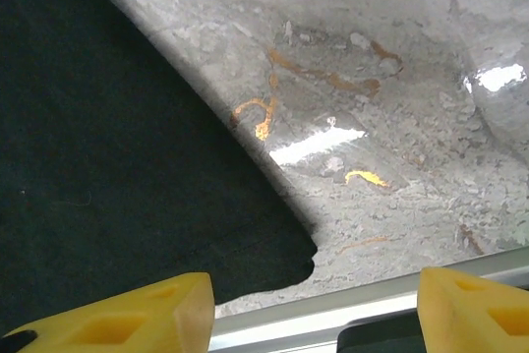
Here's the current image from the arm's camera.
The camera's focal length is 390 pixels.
the fabric near (127, 189) distance along gripper axis (centimetres)	5.3
TCP lateral offset to the fabric near (127, 189) (centimetres; positive means right)	-7.0
